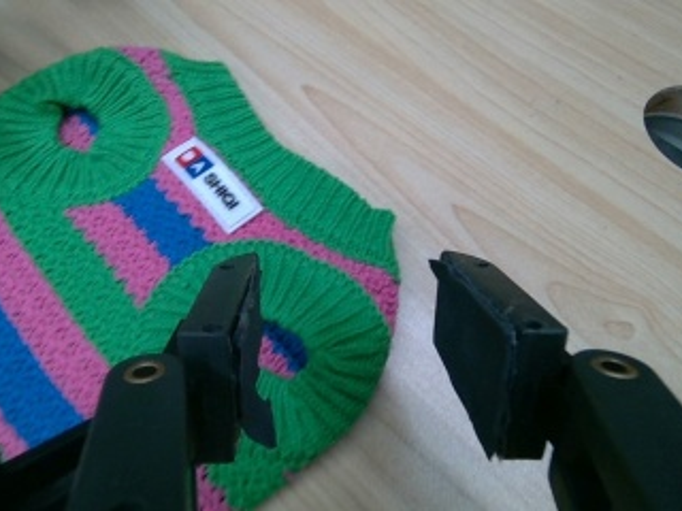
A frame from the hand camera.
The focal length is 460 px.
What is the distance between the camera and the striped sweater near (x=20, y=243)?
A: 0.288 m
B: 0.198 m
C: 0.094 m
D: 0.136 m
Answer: D
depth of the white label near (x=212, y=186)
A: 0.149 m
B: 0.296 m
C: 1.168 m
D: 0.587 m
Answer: A
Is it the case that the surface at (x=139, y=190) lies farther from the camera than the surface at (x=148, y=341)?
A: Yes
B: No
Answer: A
